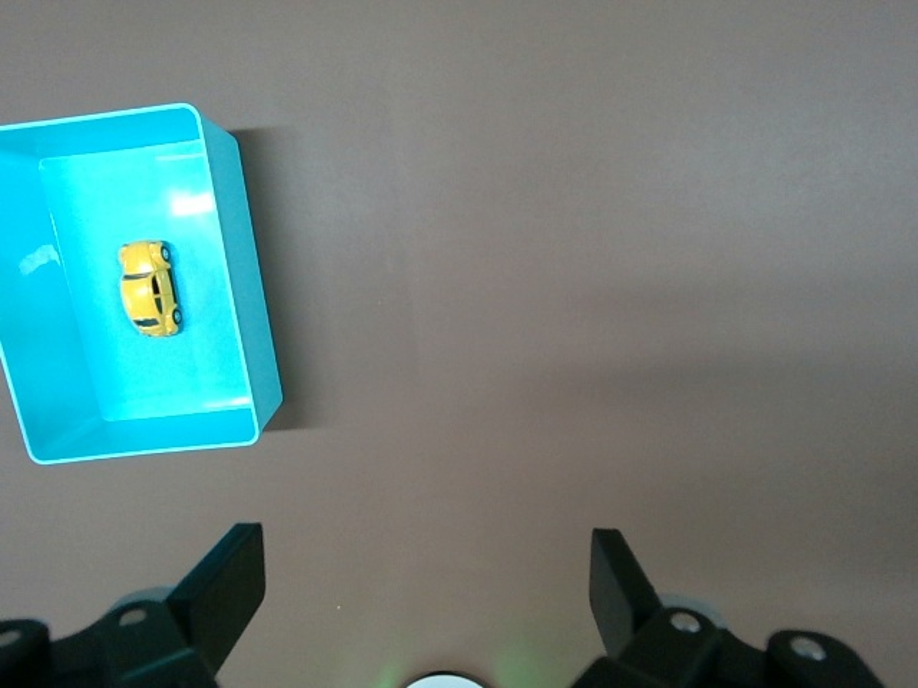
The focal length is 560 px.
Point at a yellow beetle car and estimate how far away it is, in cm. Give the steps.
Position in the image: (148, 287)
Endpoints: (139, 242), (157, 336)
Size in the image = √((157 − 139)² + (336 − 242)²) = 96 px
Actual size ≈ 10.3 cm
Depth = focal length × actual size ÷ size in the image = 560 × 10.3 ÷ 96 = 60.1 cm
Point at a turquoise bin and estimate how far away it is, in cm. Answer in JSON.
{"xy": [93, 182], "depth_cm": 59.8}
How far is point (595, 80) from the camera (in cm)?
56.4
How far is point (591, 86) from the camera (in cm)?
56.5
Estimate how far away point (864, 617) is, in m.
0.689
